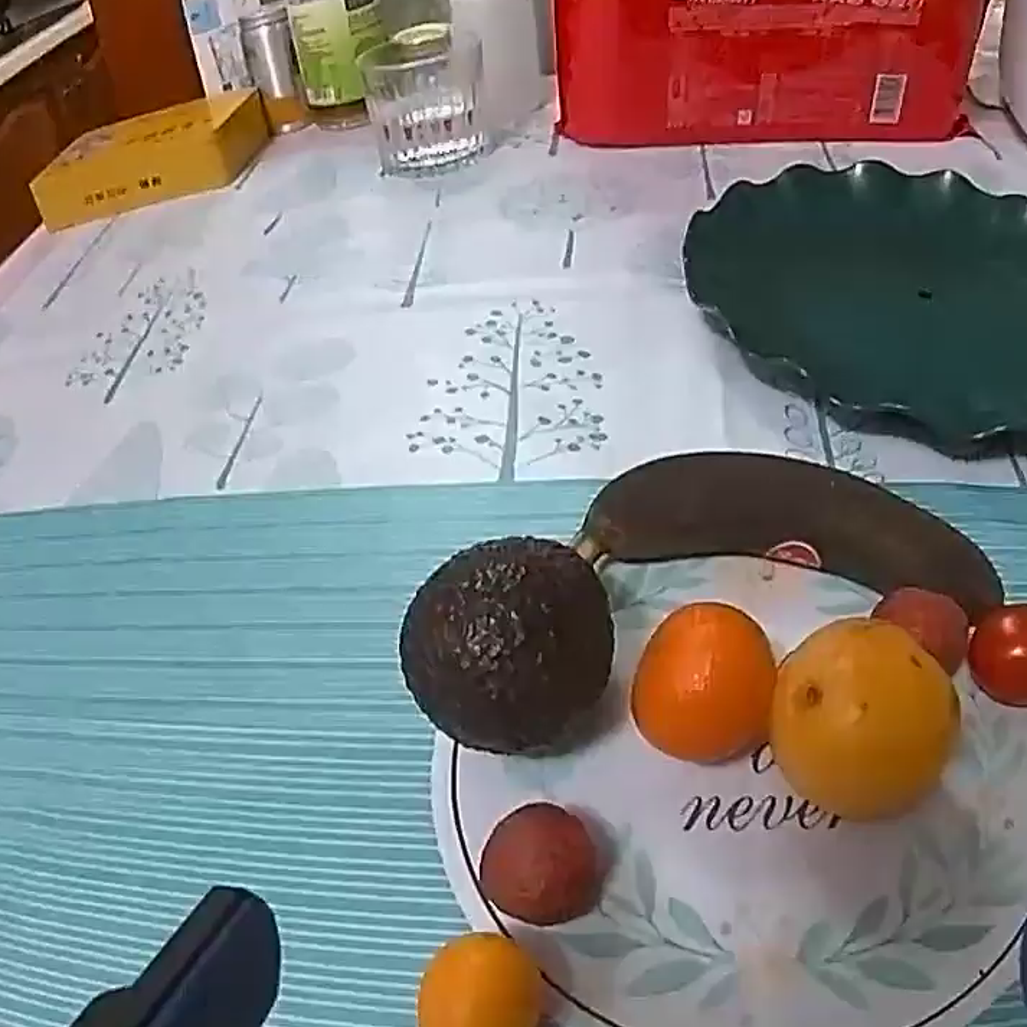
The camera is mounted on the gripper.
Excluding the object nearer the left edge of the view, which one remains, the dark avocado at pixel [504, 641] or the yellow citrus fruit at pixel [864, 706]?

The yellow citrus fruit

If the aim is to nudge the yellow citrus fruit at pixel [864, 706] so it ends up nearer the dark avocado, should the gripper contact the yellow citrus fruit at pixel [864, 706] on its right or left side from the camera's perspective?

Right

